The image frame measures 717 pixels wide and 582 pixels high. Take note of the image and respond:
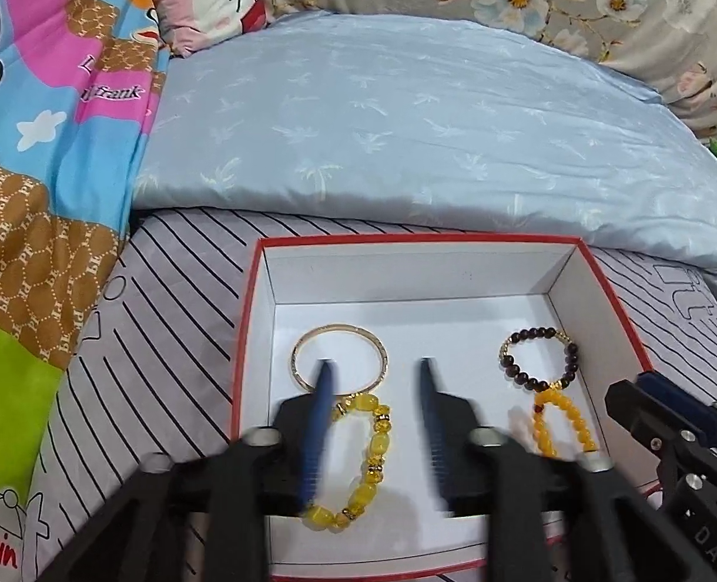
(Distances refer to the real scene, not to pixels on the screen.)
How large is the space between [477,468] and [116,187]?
360 mm

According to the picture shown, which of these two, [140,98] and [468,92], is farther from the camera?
[468,92]

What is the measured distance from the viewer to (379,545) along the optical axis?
6.25 inches

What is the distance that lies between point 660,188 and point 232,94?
2.031 feet

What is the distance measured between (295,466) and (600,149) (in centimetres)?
55.2

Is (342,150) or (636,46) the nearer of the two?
(342,150)

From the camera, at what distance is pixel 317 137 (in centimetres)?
34.1

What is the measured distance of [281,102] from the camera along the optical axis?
0.394 meters

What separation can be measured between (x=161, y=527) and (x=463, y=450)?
0.221ft

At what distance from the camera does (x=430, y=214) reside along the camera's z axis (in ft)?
0.961

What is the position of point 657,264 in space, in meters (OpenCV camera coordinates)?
(0.340, -0.026, 0.308)

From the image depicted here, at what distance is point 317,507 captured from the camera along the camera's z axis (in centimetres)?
17.0

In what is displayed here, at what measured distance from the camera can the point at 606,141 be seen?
0.433 m

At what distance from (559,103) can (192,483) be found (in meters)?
0.712

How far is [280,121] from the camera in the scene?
14.27 inches

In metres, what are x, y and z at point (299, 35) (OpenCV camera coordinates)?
(-0.136, -0.553, 0.637)

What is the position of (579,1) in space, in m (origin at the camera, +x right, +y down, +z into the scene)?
(0.599, -0.789, 0.604)

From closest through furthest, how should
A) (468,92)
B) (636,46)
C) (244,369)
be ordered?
(244,369) < (468,92) < (636,46)

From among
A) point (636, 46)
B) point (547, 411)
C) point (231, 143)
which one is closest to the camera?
point (547, 411)

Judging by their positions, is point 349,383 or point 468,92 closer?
point 349,383

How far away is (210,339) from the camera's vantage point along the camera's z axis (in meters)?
0.234

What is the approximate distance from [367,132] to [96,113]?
1.068 feet

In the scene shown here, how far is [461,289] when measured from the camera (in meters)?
0.261
